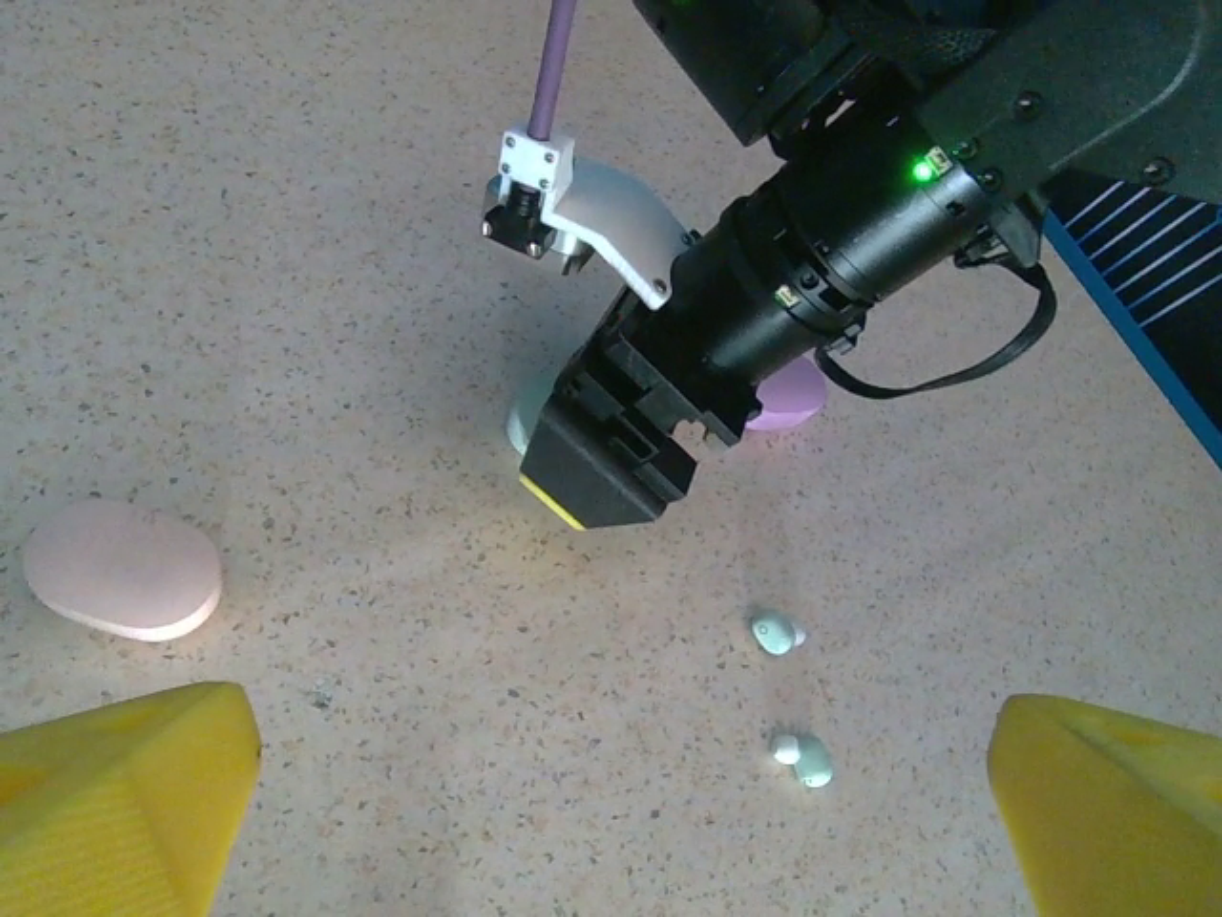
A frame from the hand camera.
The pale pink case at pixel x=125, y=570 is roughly 42 millimetres across.
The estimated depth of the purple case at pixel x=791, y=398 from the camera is 393 millimetres.
